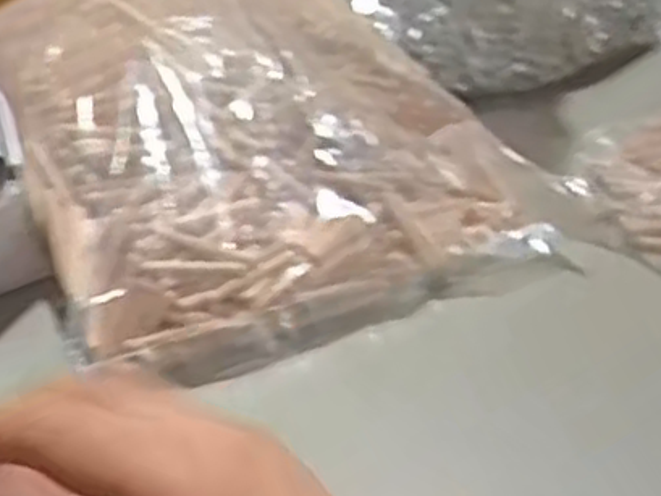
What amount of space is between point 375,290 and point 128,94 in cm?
15.9

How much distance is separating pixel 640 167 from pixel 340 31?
0.616 ft

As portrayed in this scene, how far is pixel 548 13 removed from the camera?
708mm

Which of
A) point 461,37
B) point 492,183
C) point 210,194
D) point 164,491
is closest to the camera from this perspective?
point 164,491

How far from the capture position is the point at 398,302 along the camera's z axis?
0.53 m

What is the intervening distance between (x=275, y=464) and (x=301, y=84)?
0.35m

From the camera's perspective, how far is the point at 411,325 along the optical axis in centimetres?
53.3

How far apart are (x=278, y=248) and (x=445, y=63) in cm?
23.1

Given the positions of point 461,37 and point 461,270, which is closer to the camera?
point 461,270

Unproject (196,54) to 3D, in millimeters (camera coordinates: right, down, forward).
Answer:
(-71, -102, 570)

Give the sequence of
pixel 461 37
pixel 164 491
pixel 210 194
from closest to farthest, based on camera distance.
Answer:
1. pixel 164 491
2. pixel 210 194
3. pixel 461 37

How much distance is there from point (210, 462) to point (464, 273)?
321 millimetres

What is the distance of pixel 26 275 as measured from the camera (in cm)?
52.1

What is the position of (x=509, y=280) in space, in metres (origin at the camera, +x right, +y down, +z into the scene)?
(0.092, 0.017, 0.553)

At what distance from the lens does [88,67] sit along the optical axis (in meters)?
0.57

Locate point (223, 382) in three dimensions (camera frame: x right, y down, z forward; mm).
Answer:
(-51, 64, 497)

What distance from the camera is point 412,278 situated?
0.54m

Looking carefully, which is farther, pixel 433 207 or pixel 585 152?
pixel 585 152

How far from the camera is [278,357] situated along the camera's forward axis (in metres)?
0.50

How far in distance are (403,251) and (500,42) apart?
218mm

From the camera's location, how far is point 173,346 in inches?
19.36

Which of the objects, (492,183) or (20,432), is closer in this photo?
(20,432)

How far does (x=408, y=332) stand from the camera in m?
0.53
